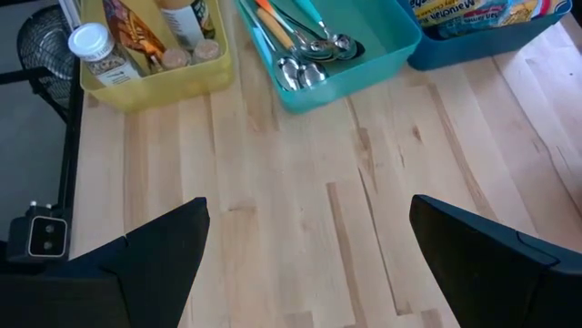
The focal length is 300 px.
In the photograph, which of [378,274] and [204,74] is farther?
[204,74]

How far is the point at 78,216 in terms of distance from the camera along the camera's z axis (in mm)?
366

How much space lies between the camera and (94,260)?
6.3 centimetres

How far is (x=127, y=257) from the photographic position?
0.064m

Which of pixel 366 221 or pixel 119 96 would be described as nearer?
pixel 366 221

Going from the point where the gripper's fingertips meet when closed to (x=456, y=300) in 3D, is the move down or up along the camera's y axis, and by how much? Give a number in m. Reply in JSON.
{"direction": "down", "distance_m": 0.021}

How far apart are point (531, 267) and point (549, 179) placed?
38.5 cm

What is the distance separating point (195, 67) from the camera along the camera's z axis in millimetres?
358

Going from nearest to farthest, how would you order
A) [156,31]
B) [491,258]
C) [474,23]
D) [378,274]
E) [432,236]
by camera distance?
[491,258]
[432,236]
[378,274]
[474,23]
[156,31]

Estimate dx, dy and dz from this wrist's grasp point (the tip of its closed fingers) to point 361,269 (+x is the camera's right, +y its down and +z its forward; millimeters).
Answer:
(70, 99, 217)

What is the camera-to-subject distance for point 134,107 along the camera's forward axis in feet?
1.340

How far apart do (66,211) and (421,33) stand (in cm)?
48.2

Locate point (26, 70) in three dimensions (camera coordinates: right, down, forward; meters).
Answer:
(-0.900, -0.316, 1.013)

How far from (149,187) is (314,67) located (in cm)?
26.6

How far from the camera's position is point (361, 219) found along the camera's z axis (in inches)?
13.59

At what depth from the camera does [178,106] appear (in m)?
0.414

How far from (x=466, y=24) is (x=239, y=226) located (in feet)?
1.241

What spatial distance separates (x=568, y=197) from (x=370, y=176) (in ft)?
0.738

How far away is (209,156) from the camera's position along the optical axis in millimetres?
384

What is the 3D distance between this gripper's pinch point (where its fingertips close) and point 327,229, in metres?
0.244

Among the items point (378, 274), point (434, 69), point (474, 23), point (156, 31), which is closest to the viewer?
point (378, 274)

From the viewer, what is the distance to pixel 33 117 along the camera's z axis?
4.679 feet

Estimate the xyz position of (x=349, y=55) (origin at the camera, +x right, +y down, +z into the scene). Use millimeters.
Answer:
(83, -145, 400)

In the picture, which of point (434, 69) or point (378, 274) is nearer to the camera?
point (378, 274)

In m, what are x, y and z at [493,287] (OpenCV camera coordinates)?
(0.050, 0.030, 0.071)

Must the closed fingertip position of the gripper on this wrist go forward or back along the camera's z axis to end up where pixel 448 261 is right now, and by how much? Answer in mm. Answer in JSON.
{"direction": "back", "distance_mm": 22}

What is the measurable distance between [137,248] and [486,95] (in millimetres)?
451
